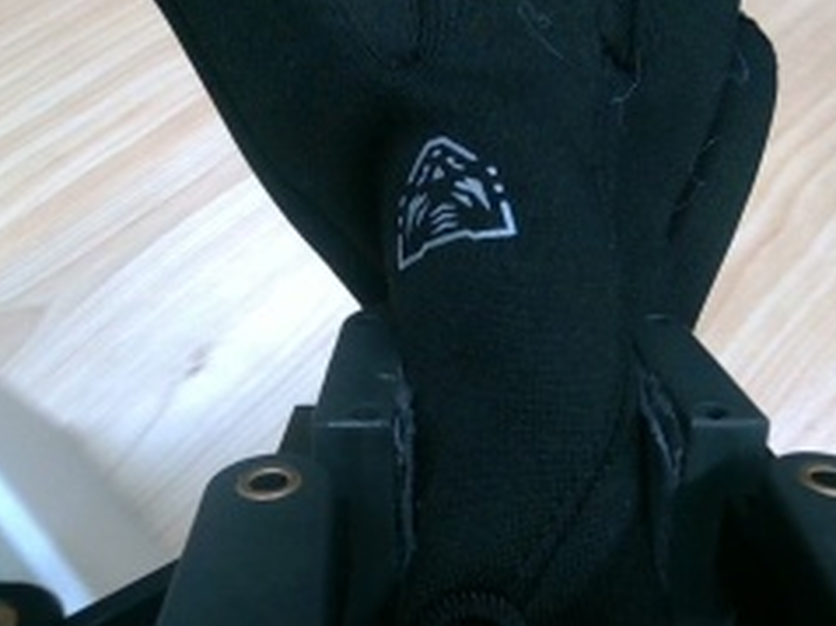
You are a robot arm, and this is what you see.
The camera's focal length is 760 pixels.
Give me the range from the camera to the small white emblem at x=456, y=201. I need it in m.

0.096 m.

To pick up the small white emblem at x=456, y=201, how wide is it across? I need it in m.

0.015 m.

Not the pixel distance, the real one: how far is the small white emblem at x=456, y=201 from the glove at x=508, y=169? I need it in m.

0.008 m.

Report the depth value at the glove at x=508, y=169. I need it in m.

0.097 m.

